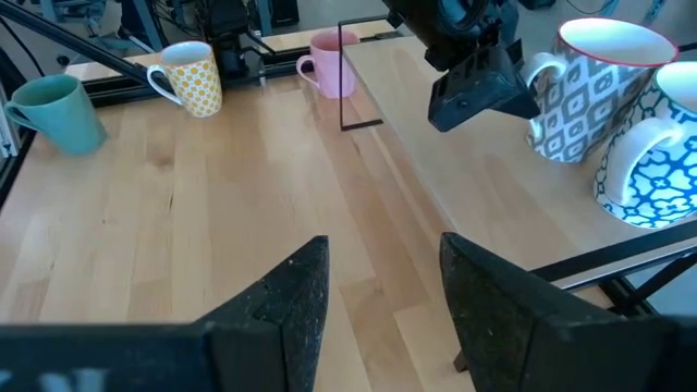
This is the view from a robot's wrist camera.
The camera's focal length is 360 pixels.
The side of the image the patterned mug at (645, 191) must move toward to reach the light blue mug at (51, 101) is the left.
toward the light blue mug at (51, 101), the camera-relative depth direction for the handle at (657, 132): farther
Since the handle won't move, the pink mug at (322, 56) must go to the right in the image to meet it.
